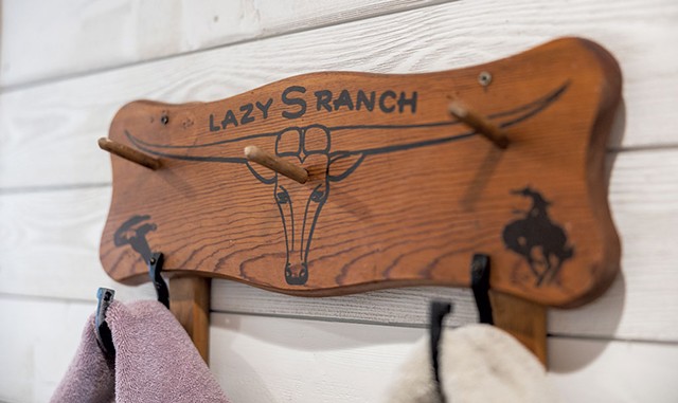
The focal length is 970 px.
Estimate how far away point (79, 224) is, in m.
1.230
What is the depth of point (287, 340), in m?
1.041
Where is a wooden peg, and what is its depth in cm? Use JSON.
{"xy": [277, 164], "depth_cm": 93.8}
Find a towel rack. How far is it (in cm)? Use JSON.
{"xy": [379, 186], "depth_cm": 93.1}
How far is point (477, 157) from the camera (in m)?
0.882
